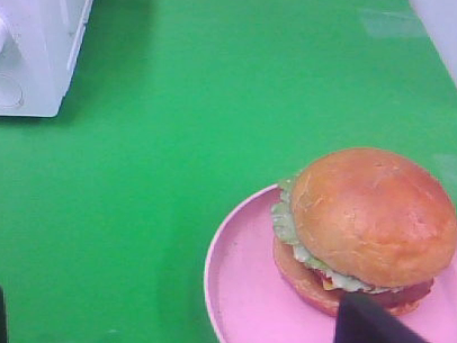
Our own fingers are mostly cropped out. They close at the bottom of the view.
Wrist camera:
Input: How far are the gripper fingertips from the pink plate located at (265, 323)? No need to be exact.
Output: 27 cm
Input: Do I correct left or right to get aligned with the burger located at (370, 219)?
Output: Right
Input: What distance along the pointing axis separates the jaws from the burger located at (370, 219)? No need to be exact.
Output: 21 cm
